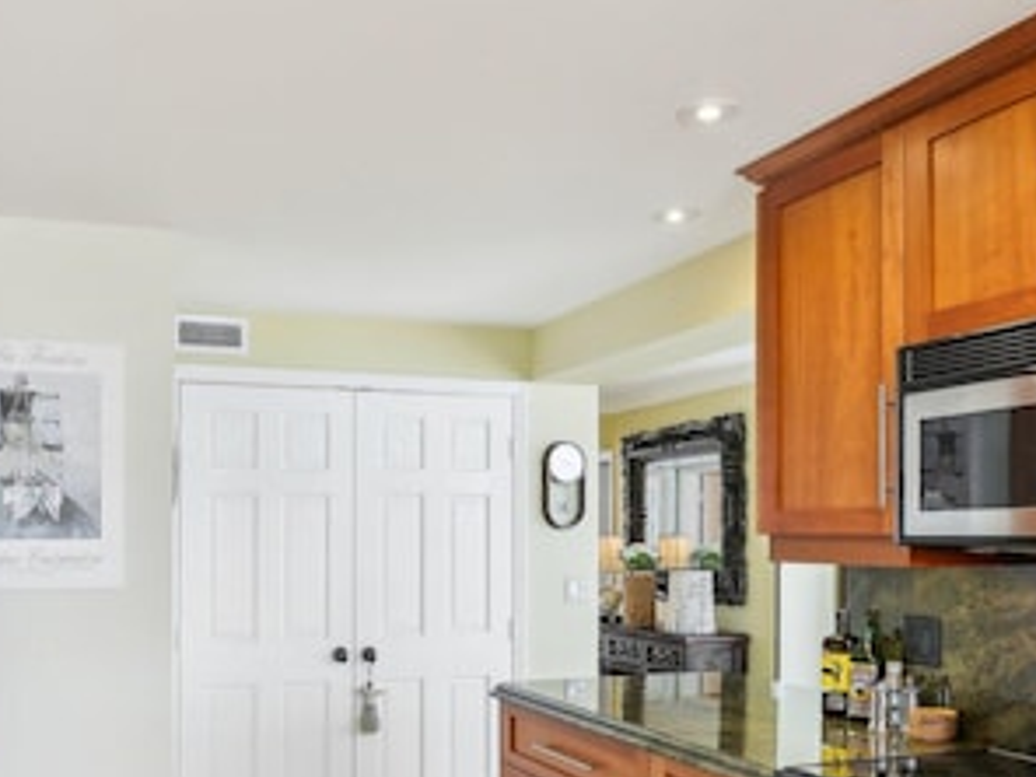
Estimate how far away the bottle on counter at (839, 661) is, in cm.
298.2
